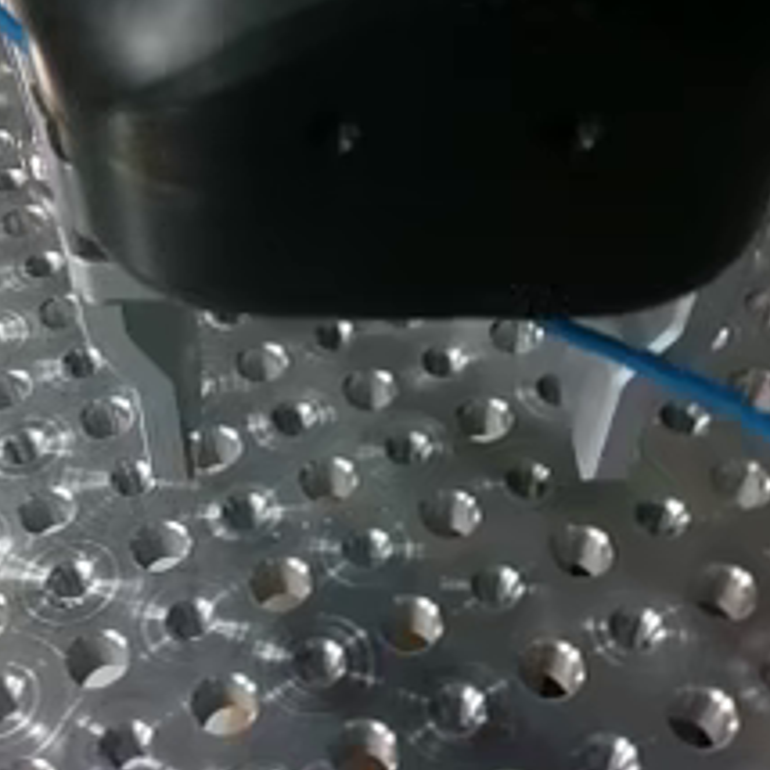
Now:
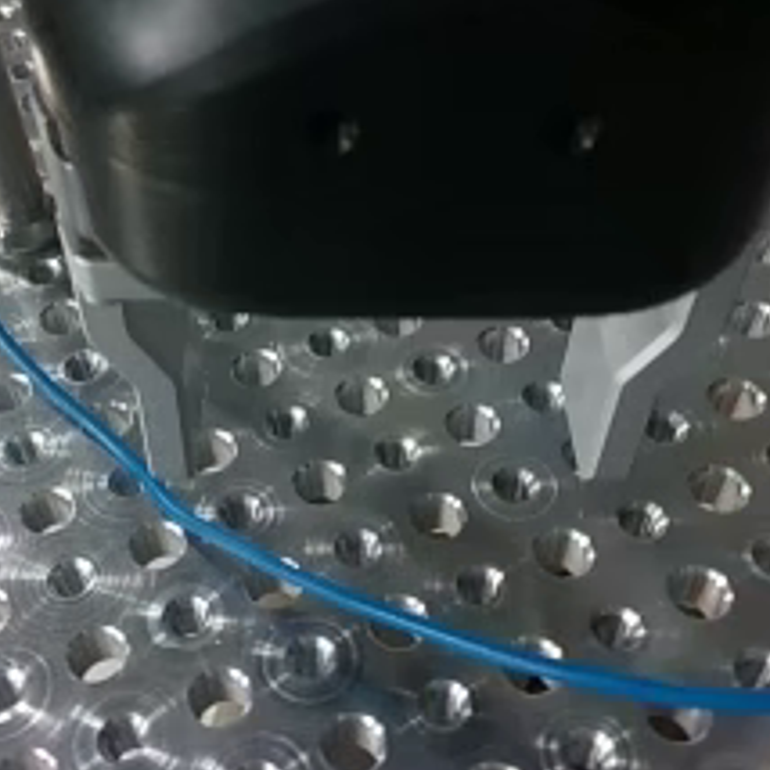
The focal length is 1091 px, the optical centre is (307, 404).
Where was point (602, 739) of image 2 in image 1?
[623, 745]
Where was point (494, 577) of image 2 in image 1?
[509, 577]
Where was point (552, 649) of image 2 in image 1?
[569, 652]
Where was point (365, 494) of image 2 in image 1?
[374, 492]
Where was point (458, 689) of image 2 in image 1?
[472, 693]
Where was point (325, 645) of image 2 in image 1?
[333, 649]
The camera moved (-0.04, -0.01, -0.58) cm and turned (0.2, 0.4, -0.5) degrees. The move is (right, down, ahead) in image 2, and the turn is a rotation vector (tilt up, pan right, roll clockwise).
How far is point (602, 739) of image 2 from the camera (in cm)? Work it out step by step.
In image 1: (623, 745)
Lens distortion: small
Corrected for the turn = (623, 745) rotated by (-0.2, -0.4, 0.5) degrees = (612, 751)
Parallax in y = 751 - 739 = 12 px
Pixels from centre = 751 - 404 = 347 px
Depth = (focal length * move down - pixels from centre * move ahead) / parallax = (1091 * (-0.01) - 347 * (-0.58)) / 12 = (-10.91 - (-201.26)) / 12 = 190.35 / 12 = 15.9 cm
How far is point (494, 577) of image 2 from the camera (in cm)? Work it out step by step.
In image 1: (509, 577)
Lens distortion: small
Corrected for the turn = (509, 577) rotated by (-0.2, -0.4, 0.5) degrees = (500, 582)
Parallax in x = 500 - 494 = 6 px, too small to triangulate
Estimated depth ~ 16.7 cm
